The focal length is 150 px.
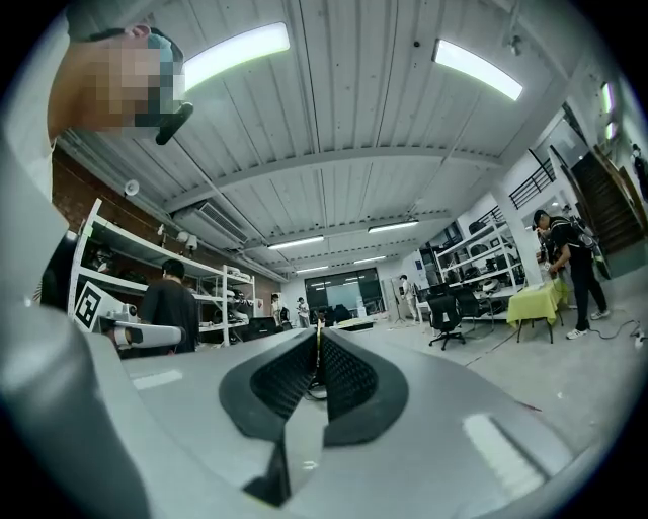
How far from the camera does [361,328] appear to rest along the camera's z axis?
1.954 meters

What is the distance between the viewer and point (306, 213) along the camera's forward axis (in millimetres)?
2943

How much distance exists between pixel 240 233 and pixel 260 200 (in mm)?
888

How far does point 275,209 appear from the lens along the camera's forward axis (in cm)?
266.3

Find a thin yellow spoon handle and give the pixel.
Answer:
(317, 356)

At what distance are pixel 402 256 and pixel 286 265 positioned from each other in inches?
158.26

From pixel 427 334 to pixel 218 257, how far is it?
526.4 cm

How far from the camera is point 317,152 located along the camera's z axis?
5.601ft

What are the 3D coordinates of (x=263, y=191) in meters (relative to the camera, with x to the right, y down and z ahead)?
(-0.889, -1.001, 2.191)

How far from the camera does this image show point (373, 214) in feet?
10.902

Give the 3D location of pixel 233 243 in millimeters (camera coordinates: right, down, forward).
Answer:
(-1840, -253, 2958)

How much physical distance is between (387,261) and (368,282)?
1029 mm

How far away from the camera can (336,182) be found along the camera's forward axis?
2294mm

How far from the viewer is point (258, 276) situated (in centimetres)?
463.9

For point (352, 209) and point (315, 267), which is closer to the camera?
point (352, 209)

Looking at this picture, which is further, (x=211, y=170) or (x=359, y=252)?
(x=359, y=252)

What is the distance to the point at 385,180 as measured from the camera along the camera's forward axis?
2353 millimetres

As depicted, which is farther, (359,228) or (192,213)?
(359,228)
